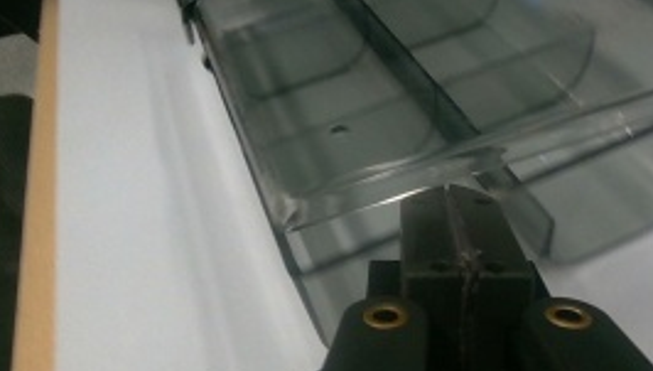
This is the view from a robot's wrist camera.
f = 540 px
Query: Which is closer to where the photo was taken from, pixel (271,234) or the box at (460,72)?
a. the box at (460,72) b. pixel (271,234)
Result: b. pixel (271,234)
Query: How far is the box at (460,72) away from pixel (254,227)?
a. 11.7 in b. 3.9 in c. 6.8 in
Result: b. 3.9 in
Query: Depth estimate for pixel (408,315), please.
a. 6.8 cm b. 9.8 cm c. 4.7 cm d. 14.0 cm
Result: a. 6.8 cm
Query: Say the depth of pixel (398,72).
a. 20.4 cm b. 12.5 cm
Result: a. 20.4 cm
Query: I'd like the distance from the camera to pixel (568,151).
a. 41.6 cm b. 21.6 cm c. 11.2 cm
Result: c. 11.2 cm
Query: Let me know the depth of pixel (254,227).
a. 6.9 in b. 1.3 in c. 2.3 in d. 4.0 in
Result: a. 6.9 in
